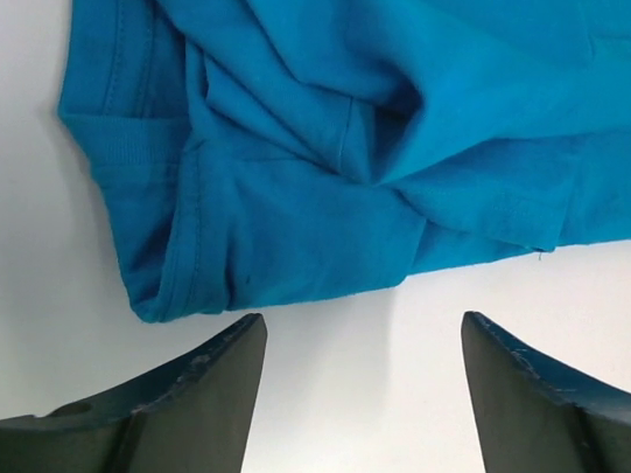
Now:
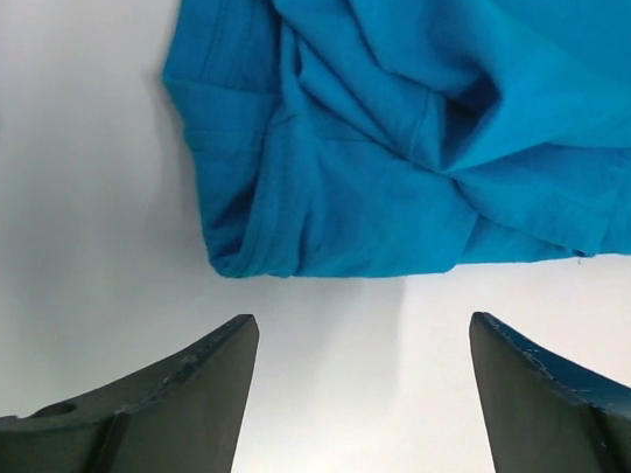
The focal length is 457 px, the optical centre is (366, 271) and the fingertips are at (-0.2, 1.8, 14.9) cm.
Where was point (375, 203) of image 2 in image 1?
[308, 224]
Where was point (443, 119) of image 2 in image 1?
[372, 128]
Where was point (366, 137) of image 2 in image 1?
[291, 154]
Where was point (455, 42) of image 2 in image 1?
[370, 45]
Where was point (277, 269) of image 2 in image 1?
[205, 307]
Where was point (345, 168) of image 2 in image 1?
[271, 190]
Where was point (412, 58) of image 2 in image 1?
[327, 67]
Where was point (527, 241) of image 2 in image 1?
[483, 242]
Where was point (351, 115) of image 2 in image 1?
[270, 132]
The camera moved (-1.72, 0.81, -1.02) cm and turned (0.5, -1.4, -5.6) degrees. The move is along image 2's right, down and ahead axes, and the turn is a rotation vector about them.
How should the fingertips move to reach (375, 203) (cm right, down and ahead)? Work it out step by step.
Same point in image 1: (308, 224)
Lens distortion: small
Without the rotation = (308, 224) rotated by (-0.5, 1.4, 5.6) degrees = (324, 223)
Parallax in x = 324 − 375 = -51 px
Pixels from centre = 324 − 366 = -42 px
Depth = (focal length × move right − pixels from centre × move ahead) ÷ parallax = (457 × (-1.72) − (-42) × (-1.02)) ÷ (-51) = (-786.04 − 42.84) ÷ (-51) = -828.88 ÷ (-51) = 16.3 cm
Right of the camera = (x − centre x) × depth ÷ focal length = (375 − 366) × 16.3 ÷ 457 = 0.3 cm
Down from the camera = (y − centre y) × depth ÷ focal length = (203 − 271) × 16.3 ÷ 457 = -2.4 cm
From the fingertips = (right, down, depth) − fingertips = (0.3, -2.4, 16.3) − (-0.2, 1.8, 14.9) = (0.5, -4.2, 1.4) cm
Would the fingertips close on that exact spot? no
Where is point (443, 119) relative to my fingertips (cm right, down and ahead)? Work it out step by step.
Same point in image 1: (372, 128)
Lens distortion: small
Without the rotation = (372, 128) rotated by (-0.5, 1.4, 5.6) degrees = (397, 134)
Parallax in x = 397 − 443 = -46 px
Pixels from centre = 397 − 366 = 31 px
Depth = (focal length × move right − pixels from centre × move ahead) ÷ parallax = (457 × (-1.72) − 31 × (-1.02)) ÷ (-46) = (-786.04 − (-31.62)) ÷ (-46) = -754.42 ÷ (-46) = 16.4 cm
Right of the camera = (x − centre x) × depth ÷ focal length = (443 − 366) × 16.4 ÷ 457 = 2.8 cm
Down from the camera = (y − centre y) × depth ÷ focal length = (119 − 271) × 16.4 ÷ 457 = -5.5 cm
From the fingertips = (right, down, depth) − fingertips = (2.8, -5.5, 16.4) − (-0.2, 1.8, 14.9) = (3.0, -7.3, 1.5) cm
Would the fingertips close on that exact spot? no
